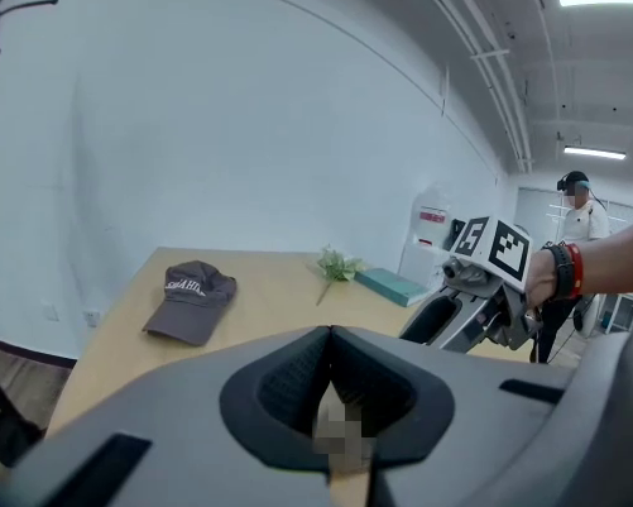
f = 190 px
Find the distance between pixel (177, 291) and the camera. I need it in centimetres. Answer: about 34.2cm
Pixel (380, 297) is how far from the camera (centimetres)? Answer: about 66.8cm
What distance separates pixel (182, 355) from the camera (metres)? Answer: about 0.282m
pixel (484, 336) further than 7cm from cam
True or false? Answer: true
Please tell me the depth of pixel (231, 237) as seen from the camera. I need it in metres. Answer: about 0.923m
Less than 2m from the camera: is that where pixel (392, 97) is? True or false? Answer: true
